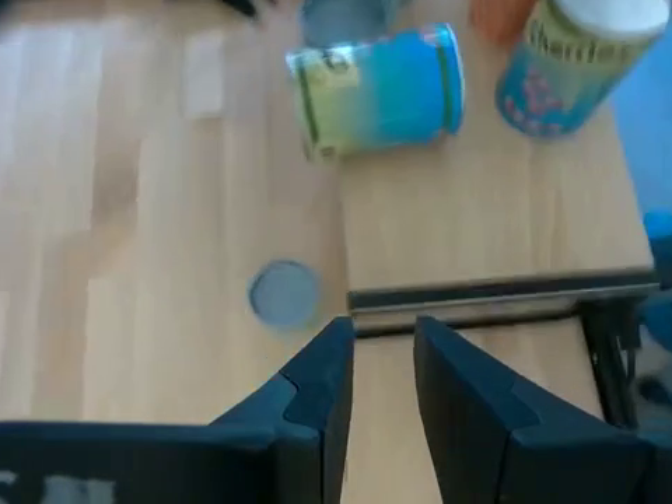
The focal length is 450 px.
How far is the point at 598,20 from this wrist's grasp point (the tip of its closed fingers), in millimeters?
218

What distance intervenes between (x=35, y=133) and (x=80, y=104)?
5.9 centimetres

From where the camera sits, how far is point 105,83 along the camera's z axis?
1.722 ft

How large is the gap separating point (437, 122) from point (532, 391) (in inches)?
9.17

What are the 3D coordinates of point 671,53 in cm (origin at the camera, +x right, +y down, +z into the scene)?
(103.7, -61.3, 138.6)

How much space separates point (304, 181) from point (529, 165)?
0.24 metres

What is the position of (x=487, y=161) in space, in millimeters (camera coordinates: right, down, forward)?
(105, -62, 313)

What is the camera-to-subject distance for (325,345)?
0.09 meters

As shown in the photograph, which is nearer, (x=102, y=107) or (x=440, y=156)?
(x=440, y=156)

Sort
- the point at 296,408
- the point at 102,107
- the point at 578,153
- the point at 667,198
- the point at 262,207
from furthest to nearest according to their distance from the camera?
the point at 667,198 → the point at 102,107 → the point at 262,207 → the point at 578,153 → the point at 296,408

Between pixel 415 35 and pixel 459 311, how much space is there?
16.9cm

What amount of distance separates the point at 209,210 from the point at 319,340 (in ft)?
1.34

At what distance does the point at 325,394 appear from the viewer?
6.6cm

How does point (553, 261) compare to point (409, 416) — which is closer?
point (553, 261)

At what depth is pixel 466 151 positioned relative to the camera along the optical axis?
31.6cm

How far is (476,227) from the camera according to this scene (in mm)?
299

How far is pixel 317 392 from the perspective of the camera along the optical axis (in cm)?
6.7

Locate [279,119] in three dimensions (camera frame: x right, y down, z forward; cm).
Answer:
(-6.3, -14.6, 50.2)

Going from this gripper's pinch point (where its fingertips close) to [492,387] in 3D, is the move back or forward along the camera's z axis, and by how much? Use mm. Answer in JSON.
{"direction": "back", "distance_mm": 40}

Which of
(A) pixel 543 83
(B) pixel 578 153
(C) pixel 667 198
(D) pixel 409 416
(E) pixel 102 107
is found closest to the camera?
(A) pixel 543 83

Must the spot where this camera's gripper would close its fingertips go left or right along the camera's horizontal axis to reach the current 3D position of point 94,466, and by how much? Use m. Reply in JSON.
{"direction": "left", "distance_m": 0.030}

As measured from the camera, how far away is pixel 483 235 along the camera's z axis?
29.7 cm

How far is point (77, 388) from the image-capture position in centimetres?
42.5

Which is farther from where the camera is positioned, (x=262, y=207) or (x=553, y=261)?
(x=262, y=207)

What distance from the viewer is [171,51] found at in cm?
53.5

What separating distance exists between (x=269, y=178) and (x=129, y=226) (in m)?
0.15

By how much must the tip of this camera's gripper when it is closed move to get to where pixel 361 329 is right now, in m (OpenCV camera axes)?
(0.014, 0.054, 0.320)
